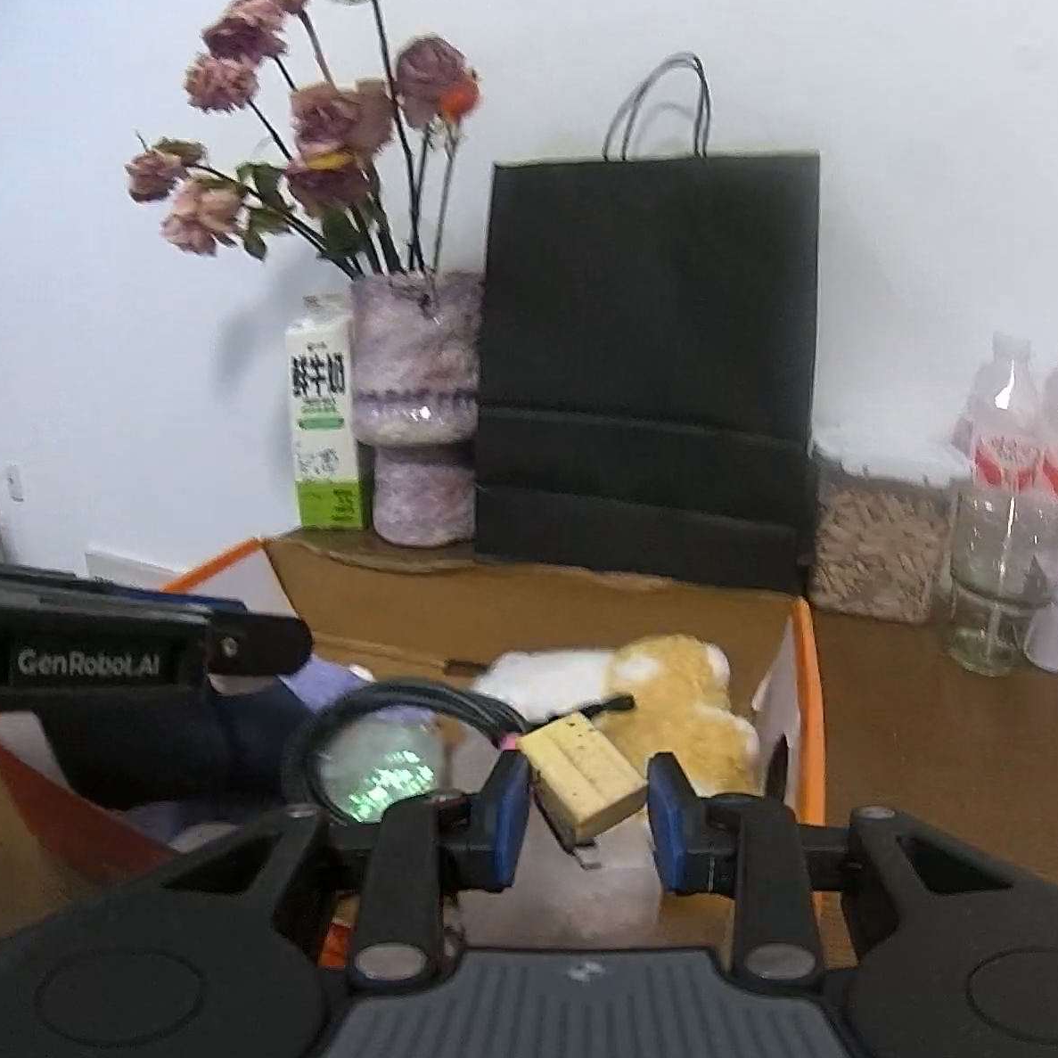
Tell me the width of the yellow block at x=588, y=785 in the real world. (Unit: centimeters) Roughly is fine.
2 cm
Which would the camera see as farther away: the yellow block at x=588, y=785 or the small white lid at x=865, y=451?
the small white lid
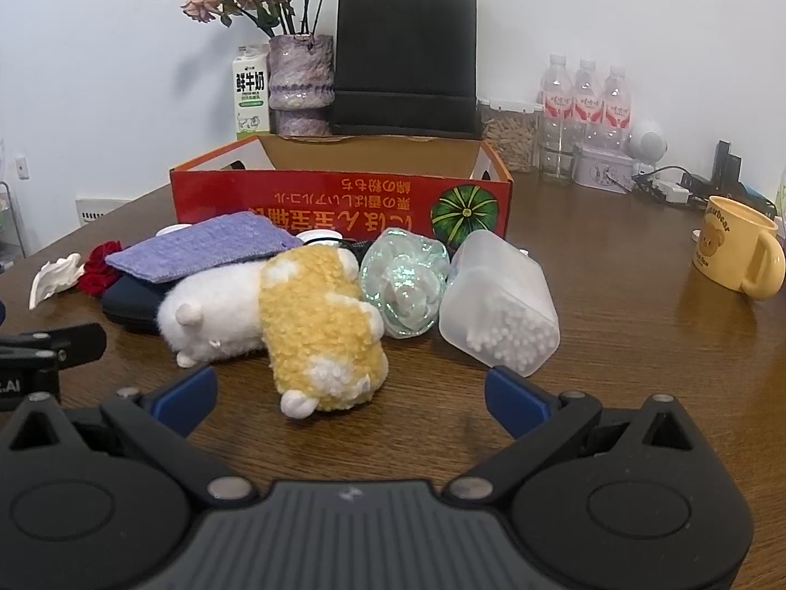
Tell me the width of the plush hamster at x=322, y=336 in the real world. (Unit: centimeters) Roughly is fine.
6 cm
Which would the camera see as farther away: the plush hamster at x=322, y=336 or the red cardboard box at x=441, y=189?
the red cardboard box
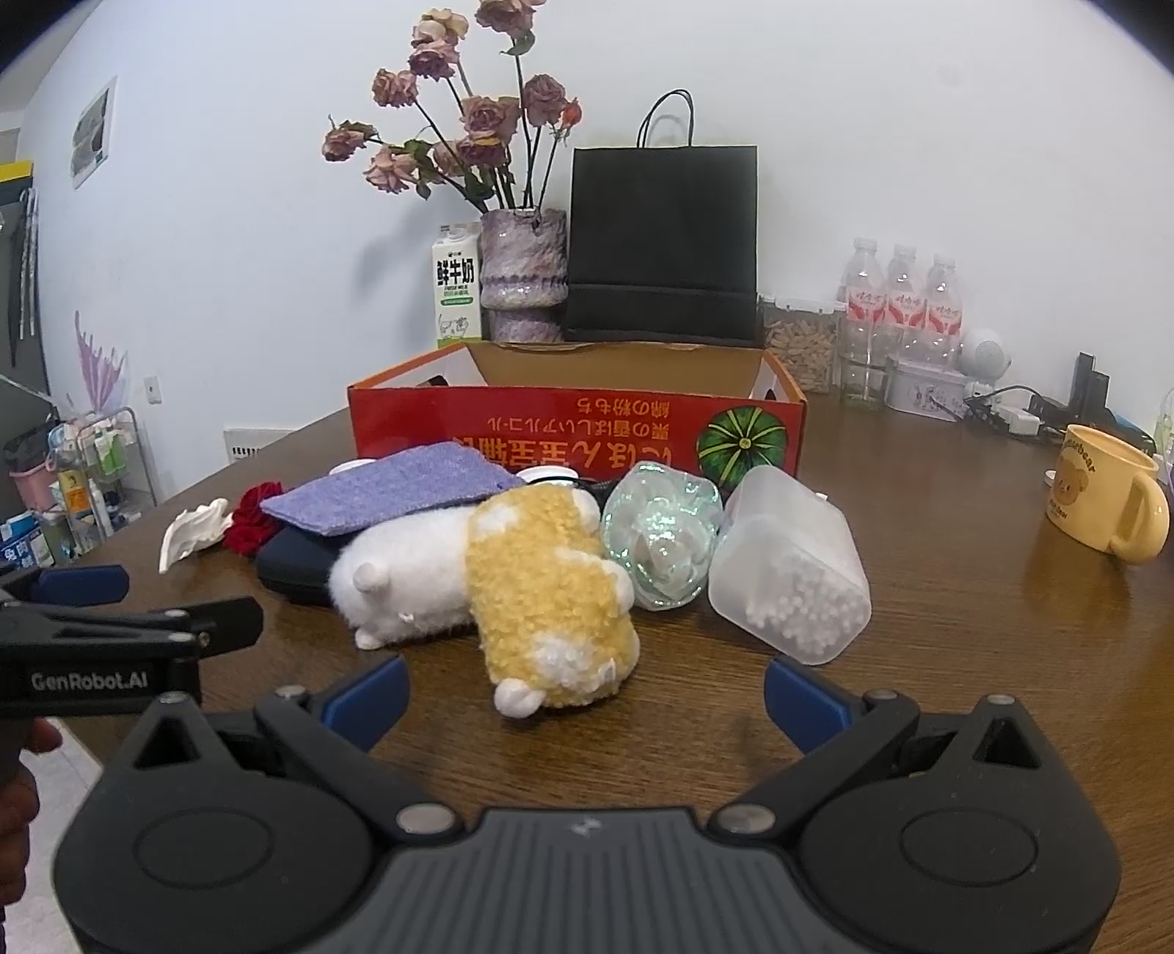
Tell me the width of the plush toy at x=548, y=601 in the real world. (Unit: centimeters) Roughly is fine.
6 cm
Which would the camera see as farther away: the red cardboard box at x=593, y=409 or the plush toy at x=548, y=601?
the red cardboard box
